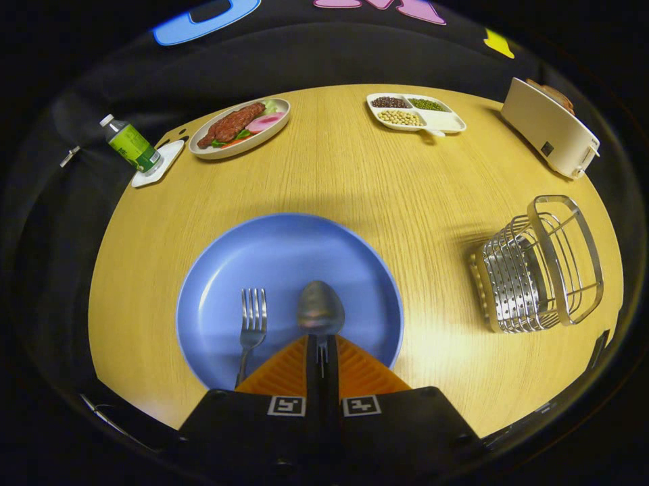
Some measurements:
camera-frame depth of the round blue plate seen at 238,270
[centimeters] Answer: 21.1cm
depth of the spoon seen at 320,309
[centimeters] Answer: 16.9cm
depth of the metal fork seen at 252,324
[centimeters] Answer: 18.5cm
